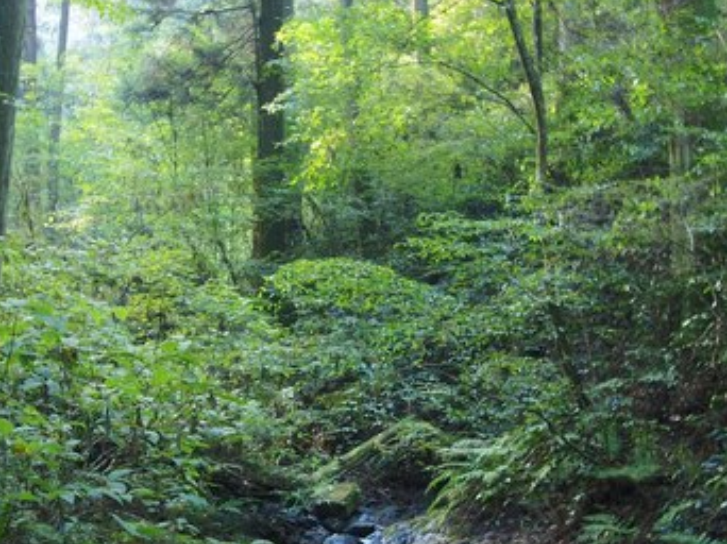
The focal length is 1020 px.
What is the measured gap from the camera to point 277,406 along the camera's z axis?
38.4ft

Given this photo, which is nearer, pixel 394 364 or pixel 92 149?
pixel 394 364

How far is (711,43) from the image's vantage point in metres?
9.77

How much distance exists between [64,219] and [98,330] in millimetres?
13976

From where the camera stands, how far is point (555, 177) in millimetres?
13060

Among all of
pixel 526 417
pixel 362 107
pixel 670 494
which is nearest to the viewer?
pixel 670 494

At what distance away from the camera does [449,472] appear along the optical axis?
9.84m

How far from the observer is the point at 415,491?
11.0 metres

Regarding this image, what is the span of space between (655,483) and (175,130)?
13.4 metres

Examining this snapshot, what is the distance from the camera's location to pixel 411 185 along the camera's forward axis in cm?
1665

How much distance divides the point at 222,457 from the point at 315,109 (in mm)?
7243

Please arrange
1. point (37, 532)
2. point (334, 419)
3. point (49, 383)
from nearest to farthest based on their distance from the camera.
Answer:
point (37, 532)
point (49, 383)
point (334, 419)

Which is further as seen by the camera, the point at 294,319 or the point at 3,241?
the point at 294,319

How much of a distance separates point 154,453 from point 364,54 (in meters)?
7.92

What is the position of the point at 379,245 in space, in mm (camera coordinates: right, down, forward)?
(255, -421, 16737)

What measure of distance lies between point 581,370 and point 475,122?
5810mm

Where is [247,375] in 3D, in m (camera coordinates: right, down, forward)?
(-1.30, 1.16, 11.40)

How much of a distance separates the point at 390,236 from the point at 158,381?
10273mm

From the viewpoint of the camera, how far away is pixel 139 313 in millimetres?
12657

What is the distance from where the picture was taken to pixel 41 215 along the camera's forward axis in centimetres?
2150

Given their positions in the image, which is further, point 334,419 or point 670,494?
point 334,419

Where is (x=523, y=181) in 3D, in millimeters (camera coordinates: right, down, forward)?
(1973, -1101, 12801)

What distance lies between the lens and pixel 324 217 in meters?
17.0
